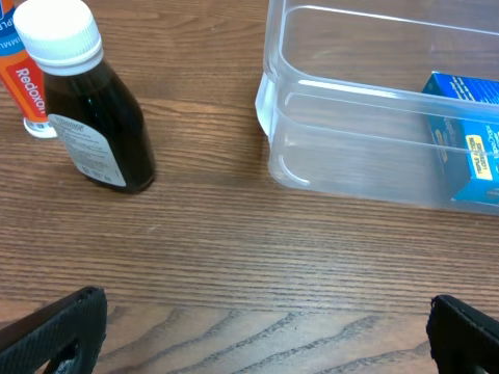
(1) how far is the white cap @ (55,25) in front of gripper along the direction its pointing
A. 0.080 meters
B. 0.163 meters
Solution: A. 0.080 meters
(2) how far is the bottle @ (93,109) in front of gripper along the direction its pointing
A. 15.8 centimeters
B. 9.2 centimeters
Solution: B. 9.2 centimeters
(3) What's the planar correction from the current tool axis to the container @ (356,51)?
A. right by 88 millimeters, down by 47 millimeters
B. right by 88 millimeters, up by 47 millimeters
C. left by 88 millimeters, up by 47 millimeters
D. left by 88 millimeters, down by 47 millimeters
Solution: B. right by 88 millimeters, up by 47 millimeters
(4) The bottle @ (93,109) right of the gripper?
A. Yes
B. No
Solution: B. No
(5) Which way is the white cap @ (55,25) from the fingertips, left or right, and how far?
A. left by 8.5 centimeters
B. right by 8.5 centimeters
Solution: A. left by 8.5 centimeters
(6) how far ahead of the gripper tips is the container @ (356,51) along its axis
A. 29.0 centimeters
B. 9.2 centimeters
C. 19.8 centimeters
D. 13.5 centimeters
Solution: A. 29.0 centimeters
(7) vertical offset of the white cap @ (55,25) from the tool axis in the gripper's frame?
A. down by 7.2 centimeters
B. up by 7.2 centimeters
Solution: B. up by 7.2 centimeters
